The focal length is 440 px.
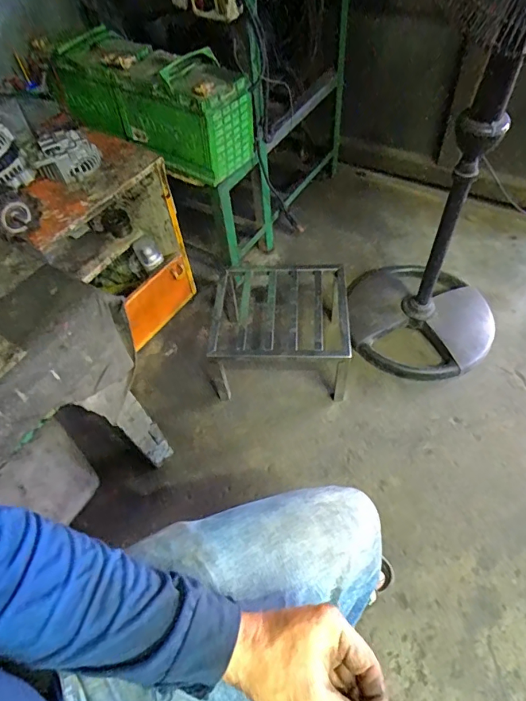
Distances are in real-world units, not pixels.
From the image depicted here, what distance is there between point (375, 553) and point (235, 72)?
40.68 inches

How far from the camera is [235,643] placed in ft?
1.14

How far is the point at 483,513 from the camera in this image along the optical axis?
1.00 metres

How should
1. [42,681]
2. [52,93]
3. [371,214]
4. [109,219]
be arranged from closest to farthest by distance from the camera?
[42,681]
[52,93]
[109,219]
[371,214]

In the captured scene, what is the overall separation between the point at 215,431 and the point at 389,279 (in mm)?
719

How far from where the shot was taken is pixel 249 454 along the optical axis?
1.11m

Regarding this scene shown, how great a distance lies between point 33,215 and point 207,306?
0.56 meters

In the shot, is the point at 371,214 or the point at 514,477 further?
the point at 371,214

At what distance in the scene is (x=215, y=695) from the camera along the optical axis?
372 millimetres

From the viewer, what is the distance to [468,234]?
4.978ft

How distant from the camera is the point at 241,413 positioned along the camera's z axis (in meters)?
1.19

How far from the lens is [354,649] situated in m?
0.35

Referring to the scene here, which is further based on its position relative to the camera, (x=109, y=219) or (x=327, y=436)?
(x=109, y=219)

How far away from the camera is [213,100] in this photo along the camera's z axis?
0.99m

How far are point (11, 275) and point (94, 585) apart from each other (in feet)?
1.95

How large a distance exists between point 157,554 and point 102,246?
1046 mm

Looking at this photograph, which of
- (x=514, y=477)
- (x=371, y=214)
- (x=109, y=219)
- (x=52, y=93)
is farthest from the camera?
(x=371, y=214)

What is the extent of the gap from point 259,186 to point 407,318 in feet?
1.93

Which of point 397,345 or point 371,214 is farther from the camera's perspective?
point 371,214

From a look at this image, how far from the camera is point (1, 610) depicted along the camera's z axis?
1.038ft

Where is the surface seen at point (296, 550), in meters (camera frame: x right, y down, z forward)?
(0.034, 0.205, 0.452)

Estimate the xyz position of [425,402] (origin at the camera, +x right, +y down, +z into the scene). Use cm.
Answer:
(42.5, 13.7, 115.5)

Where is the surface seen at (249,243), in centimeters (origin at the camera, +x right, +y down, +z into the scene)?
(-4.4, -35.2, 145.5)
